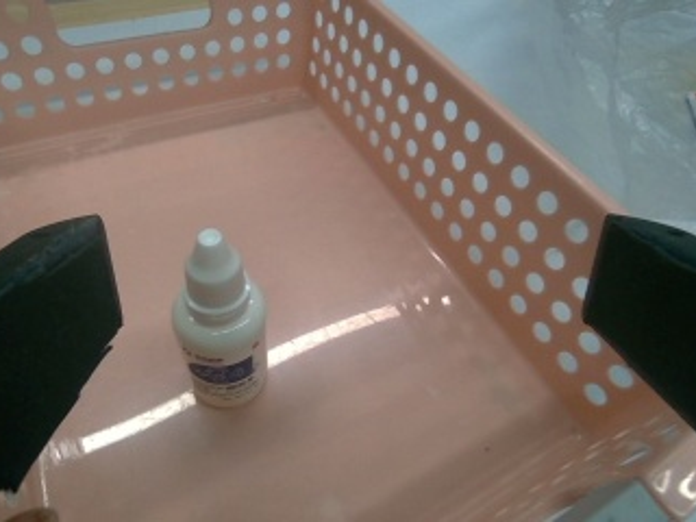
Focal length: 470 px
lens-to-point at 575,349 distance (cm) = 18.6
depth difference (the point at 610,53 farther than the point at 42,188) (cm) = 15.7
d(the point at 183,314, the point at 610,53) (cm) = 41.0
viewer distance to the point at 647,492 (cm) = 10.3
farther item, the point at 183,314 vs the point at 333,488 = point at 333,488
the point at 457,262 depth (cm) = 23.1
distance the point at 647,492 to the point at 575,349 (cm) = 8.7
